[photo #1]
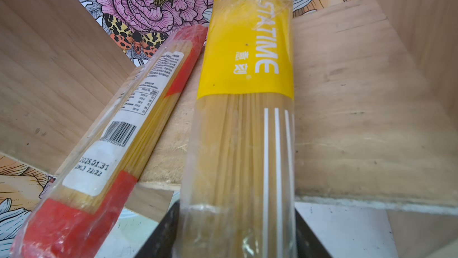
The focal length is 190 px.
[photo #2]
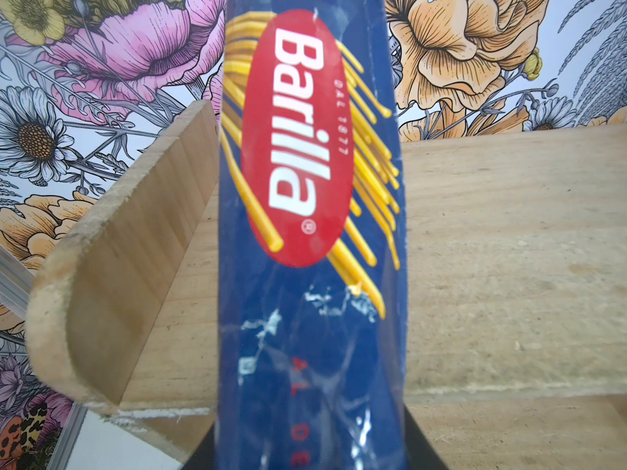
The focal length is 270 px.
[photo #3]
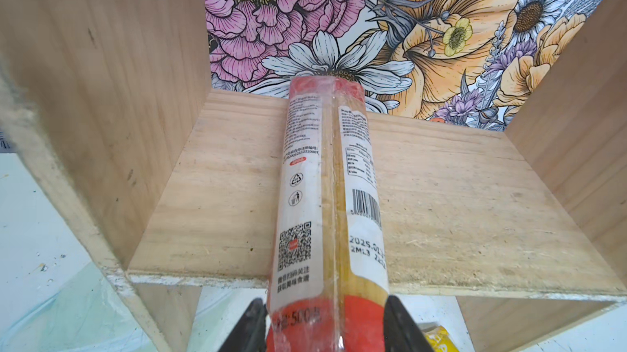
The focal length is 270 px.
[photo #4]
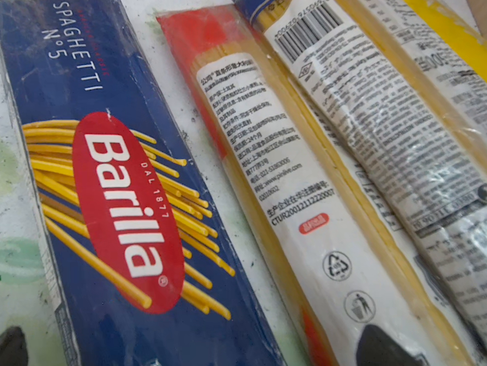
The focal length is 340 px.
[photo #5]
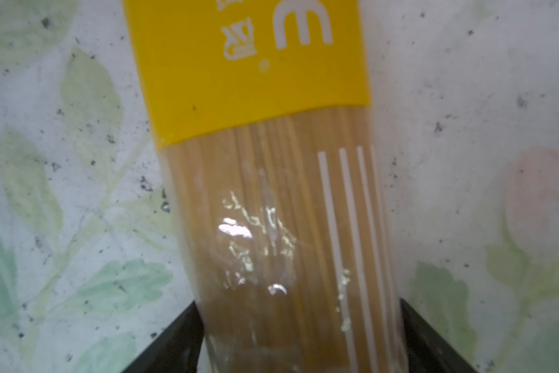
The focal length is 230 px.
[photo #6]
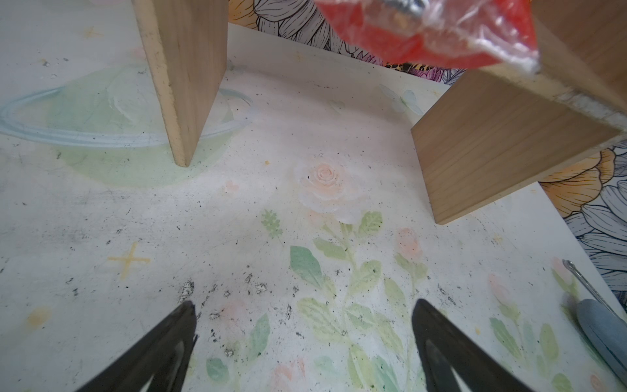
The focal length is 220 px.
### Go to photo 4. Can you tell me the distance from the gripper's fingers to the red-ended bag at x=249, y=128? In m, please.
0.10

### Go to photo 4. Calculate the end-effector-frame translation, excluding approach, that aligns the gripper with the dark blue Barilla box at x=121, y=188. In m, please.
left 0.03, up 0.02

